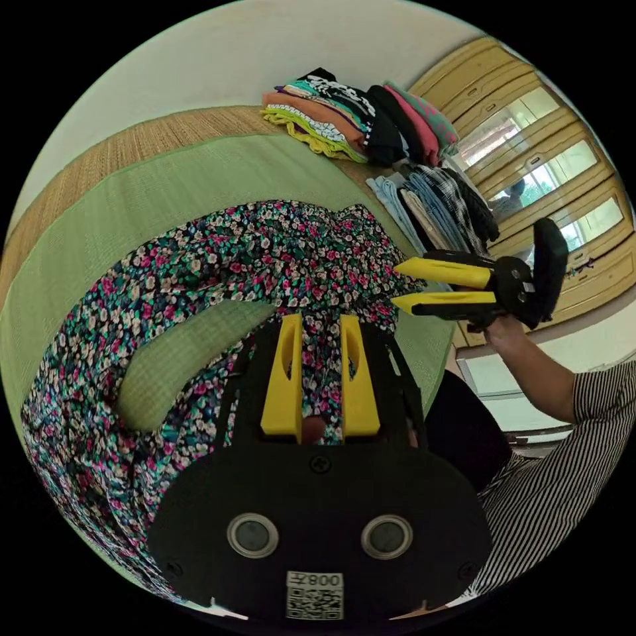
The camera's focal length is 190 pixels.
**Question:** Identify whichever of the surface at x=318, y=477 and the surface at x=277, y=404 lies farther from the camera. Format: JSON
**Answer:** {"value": "surface at x=277, y=404"}

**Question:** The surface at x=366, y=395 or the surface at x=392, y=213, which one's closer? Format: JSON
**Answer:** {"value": "surface at x=366, y=395"}

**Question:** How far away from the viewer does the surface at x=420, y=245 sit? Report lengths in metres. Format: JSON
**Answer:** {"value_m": 0.444}

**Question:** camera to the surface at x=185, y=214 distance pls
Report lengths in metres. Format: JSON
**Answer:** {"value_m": 0.209}

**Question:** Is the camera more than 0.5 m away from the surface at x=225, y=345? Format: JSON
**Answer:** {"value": false}

